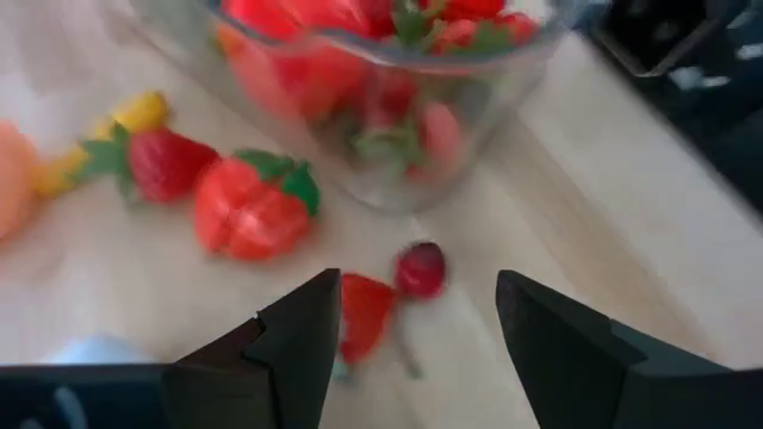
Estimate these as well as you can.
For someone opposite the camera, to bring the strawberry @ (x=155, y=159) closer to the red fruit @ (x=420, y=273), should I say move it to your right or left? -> Left
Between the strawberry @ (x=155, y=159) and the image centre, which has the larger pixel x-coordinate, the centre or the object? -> The centre
